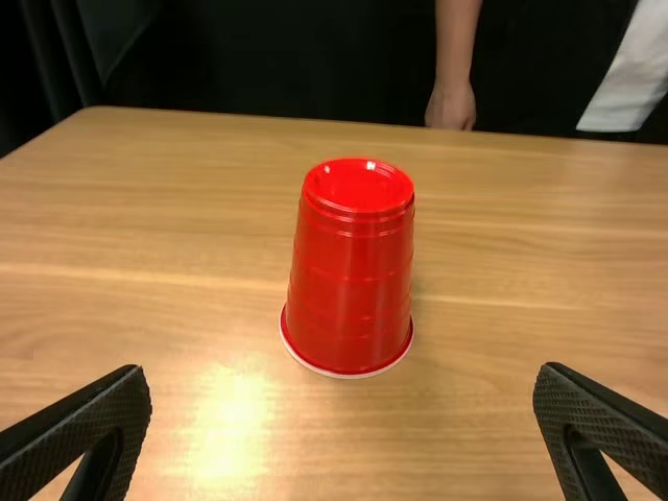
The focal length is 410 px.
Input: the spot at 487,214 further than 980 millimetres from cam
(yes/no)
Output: no
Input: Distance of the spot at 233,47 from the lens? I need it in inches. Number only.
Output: 26
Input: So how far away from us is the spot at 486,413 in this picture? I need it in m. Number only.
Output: 0.24
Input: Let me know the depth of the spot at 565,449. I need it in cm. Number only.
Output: 7
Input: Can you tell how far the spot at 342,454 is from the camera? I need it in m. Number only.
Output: 0.22
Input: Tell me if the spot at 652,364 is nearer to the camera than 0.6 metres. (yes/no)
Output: yes
